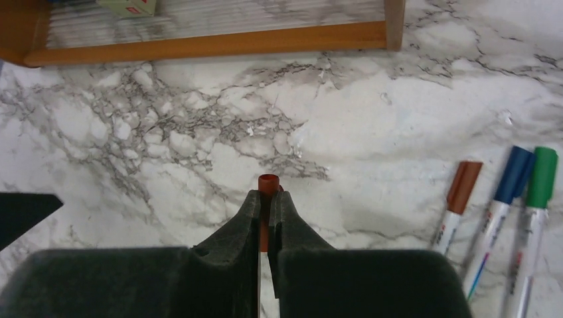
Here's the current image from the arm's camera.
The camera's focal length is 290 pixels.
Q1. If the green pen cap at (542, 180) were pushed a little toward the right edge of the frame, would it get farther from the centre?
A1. yes

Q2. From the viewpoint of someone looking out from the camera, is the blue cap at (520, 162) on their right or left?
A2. right

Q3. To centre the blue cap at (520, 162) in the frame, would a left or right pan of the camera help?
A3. right

